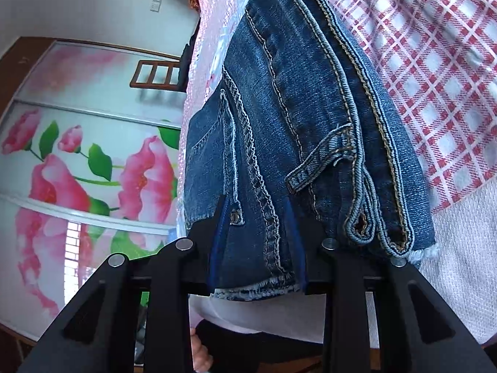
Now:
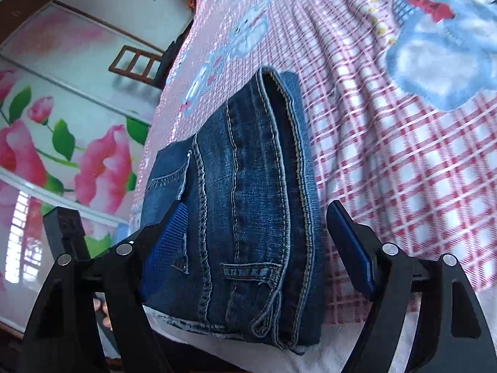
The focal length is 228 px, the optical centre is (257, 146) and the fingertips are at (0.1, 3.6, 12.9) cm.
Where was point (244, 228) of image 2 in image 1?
[296, 109]
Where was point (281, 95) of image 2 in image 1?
out of view
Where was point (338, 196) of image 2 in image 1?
[389, 46]
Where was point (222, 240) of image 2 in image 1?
[278, 149]
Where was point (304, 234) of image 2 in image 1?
[361, 82]
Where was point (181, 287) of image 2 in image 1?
[242, 242]
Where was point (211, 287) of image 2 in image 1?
[277, 220]
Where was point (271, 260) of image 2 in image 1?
[337, 125]
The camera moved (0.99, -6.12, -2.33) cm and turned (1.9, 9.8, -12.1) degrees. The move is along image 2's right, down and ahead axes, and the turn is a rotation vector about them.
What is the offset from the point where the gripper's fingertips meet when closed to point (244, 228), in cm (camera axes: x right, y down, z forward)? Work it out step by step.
Same point in image 1: (296, 109)
Lens distortion: small
Without the rotation = (296, 109) rotated by (-1.9, -9.8, 12.1) degrees = (263, 122)
Disparity in y = 122 - 228 = -106 px
Pixels from centre = 122 - 146 = -24 px
Depth = (focal length · move down - pixels from centre · move ahead) / disparity = (228 · (-6.12) - (-24) · (-2.33)) / (-106) = (-1395.36 - 55.92) / (-106) = -1451.28 / (-106) = 13.7 cm
Right of the camera ≈ -0.8 cm
Down from the camera ≈ 5.2 cm
From the fingertips = (right, down, depth) - fingertips = (-0.8, 5.2, 13.7) - (0.1, 3.6, 12.9) = (-0.9, 1.6, 0.8) cm
Would closing now pinch that exact spot? maybe
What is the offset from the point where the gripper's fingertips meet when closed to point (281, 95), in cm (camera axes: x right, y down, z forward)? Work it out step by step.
Same point in image 1: out of view, so can't triangulate
Depth by eye ≈ 13.1 cm
Right of the camera = (x - centre x) · depth / focal length = (281 - 257) · 13.1 / 228 = 1.4 cm
Down from the camera = (y - centre y) · depth / focal length = (95 - 146) · 13.1 / 228 = -2.9 cm
From the fingertips = (right, down, depth) - fingertips = (1.4, -2.9, 13.1) - (0.1, 3.6, 12.9) = (1.3, -6.5, 0.2) cm
Would closing now pinch that exact spot? no
